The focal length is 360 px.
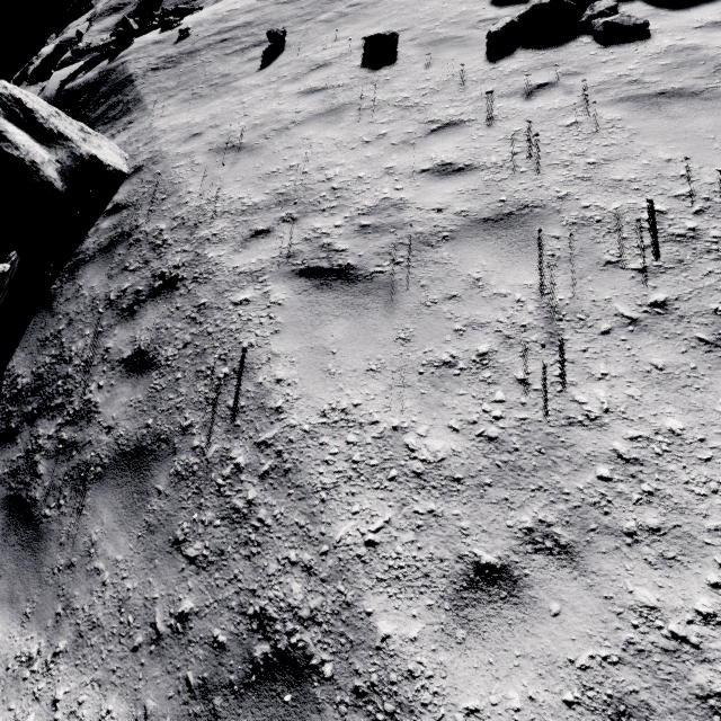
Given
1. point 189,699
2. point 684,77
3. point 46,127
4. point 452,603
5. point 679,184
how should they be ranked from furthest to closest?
point 46,127, point 684,77, point 679,184, point 189,699, point 452,603

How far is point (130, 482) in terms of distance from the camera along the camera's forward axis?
3311 millimetres

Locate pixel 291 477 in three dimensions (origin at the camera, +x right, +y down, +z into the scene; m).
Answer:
(-0.51, 0.85, 2.64)

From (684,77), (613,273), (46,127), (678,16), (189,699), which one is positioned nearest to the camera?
(189,699)

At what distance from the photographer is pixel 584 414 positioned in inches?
95.2

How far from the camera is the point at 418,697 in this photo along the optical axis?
184 cm

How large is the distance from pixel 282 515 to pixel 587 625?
1.87 metres

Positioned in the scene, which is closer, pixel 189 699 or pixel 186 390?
pixel 189 699

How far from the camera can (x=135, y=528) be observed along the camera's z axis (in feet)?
10.1

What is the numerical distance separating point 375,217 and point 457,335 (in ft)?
6.07

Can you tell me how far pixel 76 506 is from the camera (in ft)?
11.5

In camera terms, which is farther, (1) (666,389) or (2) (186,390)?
(2) (186,390)

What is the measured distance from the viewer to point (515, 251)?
3285mm

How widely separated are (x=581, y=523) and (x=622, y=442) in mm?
597

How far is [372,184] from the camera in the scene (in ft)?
14.5

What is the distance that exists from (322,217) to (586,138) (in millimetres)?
3024

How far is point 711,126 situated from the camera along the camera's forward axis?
3.61 m

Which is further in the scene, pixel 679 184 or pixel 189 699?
pixel 679 184

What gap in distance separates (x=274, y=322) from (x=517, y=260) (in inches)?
90.7

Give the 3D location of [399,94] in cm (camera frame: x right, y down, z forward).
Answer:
(61, -421, 570)

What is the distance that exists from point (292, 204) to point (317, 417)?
10.1ft

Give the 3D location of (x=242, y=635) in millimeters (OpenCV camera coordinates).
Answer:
(-762, 1783, 2334)

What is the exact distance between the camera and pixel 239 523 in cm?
267
